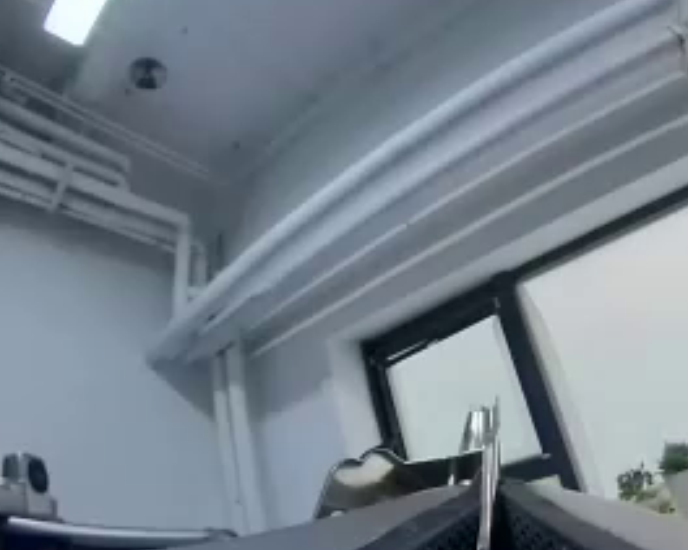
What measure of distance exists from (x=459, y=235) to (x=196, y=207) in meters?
2.03

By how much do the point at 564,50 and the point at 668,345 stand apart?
1215mm

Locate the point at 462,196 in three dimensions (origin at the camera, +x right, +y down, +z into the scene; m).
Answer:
(0.480, -0.334, 1.579)

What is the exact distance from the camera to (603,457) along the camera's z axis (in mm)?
1303

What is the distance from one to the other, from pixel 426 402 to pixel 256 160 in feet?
6.66

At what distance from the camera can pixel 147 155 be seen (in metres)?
2.79

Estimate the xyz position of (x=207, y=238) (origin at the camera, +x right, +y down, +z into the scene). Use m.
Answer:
(-0.962, -0.253, 2.880)

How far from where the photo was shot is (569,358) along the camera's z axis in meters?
1.51

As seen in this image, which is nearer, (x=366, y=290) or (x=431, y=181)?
(x=431, y=181)

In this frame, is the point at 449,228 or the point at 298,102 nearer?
the point at 449,228

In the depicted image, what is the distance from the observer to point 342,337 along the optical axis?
216.9cm

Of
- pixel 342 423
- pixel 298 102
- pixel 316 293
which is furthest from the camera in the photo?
pixel 298 102

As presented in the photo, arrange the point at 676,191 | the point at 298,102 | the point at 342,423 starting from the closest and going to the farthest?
the point at 676,191 → the point at 342,423 → the point at 298,102

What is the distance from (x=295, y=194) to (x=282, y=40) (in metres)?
0.90

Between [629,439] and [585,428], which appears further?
[585,428]

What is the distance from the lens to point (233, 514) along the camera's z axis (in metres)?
2.11

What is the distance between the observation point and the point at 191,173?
116.20 inches

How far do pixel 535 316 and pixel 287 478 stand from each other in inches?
64.43

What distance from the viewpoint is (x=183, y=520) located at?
6.891ft

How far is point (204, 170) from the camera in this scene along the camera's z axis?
301.7 centimetres

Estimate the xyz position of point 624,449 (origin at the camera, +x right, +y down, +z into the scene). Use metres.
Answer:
(1.107, 0.745, 1.244)

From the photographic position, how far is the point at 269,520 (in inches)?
83.89

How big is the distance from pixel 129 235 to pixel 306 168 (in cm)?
123.4
